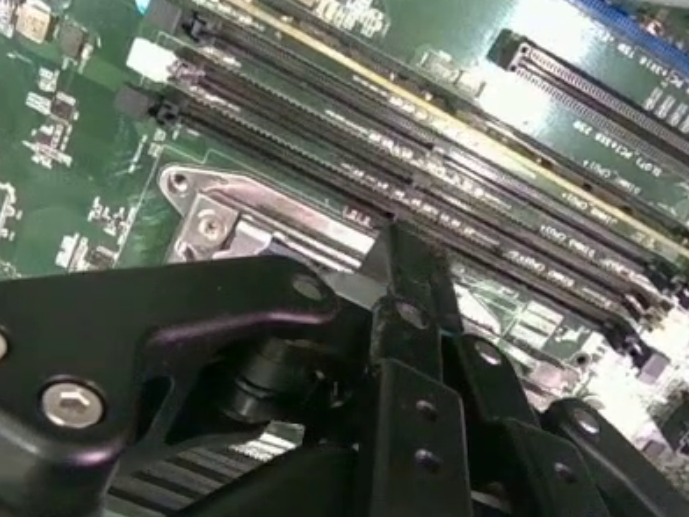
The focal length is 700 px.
Q1. Is pixel (656, 248) less than 420 mm out from the lens?
A: Yes
B: No
A1. A

Q2. Of the two, pixel (475, 422) and pixel (644, 7), which one is farther back?
A: pixel (475, 422)
B: pixel (644, 7)
A2. B

Q3. What distance separates pixel (129, 208) from pixel (533, 378)?
A: 175 mm
B: 247 mm
C: 124 mm
A3. C

